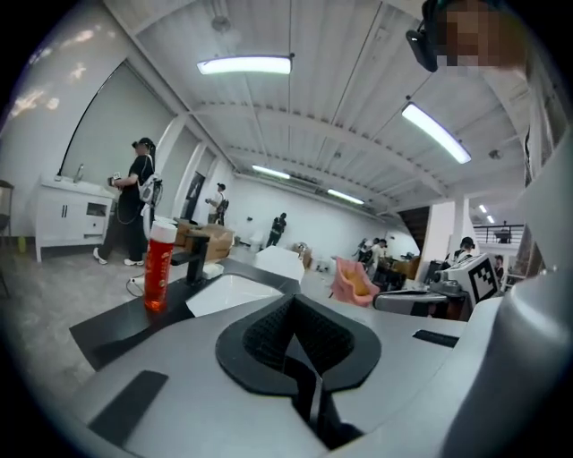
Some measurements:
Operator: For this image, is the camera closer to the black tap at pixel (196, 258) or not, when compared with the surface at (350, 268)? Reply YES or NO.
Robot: YES
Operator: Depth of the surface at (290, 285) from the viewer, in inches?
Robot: It's roughly 27.8 in from the lens.
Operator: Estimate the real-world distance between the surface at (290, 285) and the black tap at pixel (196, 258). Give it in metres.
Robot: Looks like 0.495 m.
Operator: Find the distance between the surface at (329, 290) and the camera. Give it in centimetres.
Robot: Somewhere near 285.8 cm.
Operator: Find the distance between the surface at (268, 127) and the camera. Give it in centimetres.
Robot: About 240.1 cm from the camera.
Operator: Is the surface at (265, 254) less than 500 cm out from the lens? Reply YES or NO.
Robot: YES
